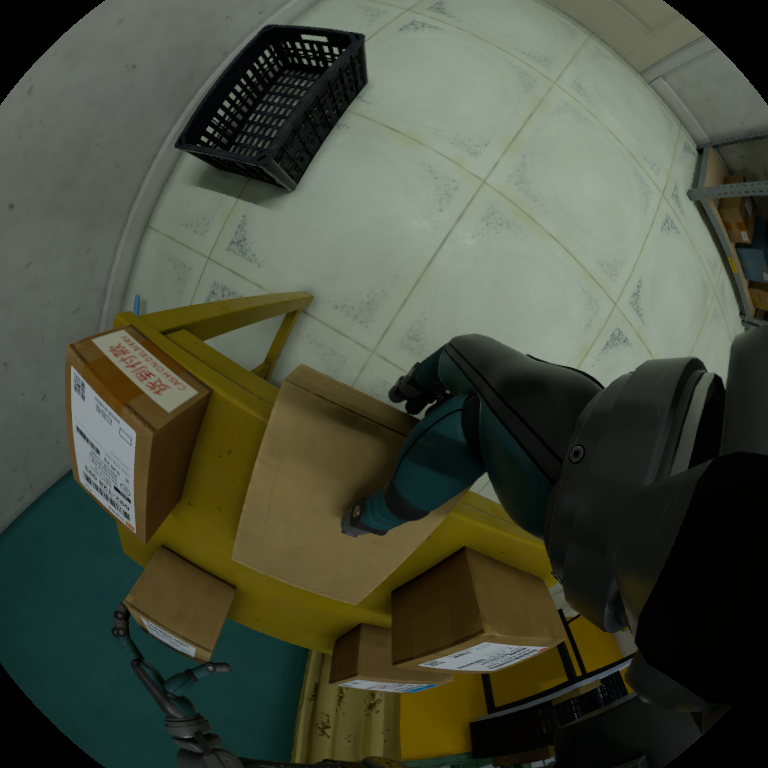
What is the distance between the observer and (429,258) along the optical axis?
716 mm

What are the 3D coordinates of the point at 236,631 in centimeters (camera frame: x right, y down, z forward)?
(-55.7, 93.4, 68.8)

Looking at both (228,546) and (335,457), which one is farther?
(228,546)

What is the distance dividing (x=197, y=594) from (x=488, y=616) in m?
0.33

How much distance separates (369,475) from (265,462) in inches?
2.55

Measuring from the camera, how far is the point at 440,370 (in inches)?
4.94

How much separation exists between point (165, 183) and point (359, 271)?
79.5cm

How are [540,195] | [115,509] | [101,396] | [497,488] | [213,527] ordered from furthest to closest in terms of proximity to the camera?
1. [540,195]
2. [213,527]
3. [115,509]
4. [101,396]
5. [497,488]

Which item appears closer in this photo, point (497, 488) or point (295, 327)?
point (497, 488)

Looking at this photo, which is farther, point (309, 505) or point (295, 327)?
point (295, 327)

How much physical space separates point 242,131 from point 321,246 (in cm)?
50.7

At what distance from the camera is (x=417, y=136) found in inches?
23.25

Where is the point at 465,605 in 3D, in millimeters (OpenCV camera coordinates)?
(67, 182, 179)

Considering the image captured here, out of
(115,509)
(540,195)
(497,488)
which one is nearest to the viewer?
(497,488)

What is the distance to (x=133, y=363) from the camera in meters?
0.14

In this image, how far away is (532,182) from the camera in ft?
2.04

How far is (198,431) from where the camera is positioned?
0.19 m

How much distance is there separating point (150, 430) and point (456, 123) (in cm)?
96.4

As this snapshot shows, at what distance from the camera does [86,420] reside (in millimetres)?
119

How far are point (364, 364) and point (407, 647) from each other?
707mm

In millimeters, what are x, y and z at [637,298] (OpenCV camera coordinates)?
(918, -309, 715)

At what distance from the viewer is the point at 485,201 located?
653 millimetres

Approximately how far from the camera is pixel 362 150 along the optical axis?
0.61 m
